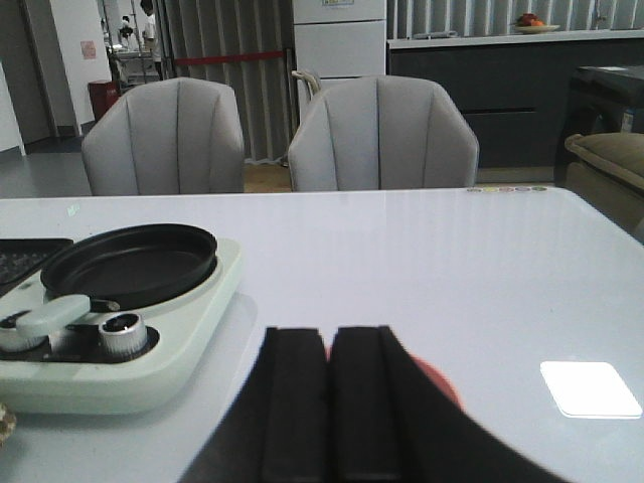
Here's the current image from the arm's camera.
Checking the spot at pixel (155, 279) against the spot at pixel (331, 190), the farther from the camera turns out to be the spot at pixel (331, 190).
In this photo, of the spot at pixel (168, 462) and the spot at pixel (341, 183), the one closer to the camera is the spot at pixel (168, 462).
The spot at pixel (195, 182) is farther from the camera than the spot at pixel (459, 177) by 0.3 m.
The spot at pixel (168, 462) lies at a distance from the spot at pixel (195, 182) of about 1.2 m.
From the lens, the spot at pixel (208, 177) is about 1.5 m away.
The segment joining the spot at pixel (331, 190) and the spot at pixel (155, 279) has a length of 0.8 m.
